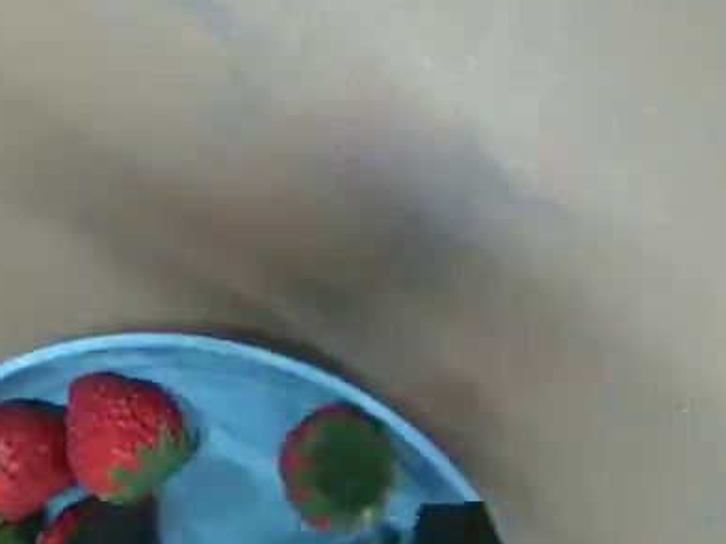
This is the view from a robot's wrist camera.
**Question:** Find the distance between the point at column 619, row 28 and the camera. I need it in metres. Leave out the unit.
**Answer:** 0.185

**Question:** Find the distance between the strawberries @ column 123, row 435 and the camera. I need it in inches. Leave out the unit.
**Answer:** 7.1

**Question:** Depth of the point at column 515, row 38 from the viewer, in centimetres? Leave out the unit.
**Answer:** 18.6

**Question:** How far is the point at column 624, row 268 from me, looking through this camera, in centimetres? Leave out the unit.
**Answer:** 19.8

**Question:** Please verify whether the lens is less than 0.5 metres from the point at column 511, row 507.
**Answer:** Yes.

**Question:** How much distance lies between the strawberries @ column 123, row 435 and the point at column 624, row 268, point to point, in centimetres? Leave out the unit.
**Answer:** 14.0

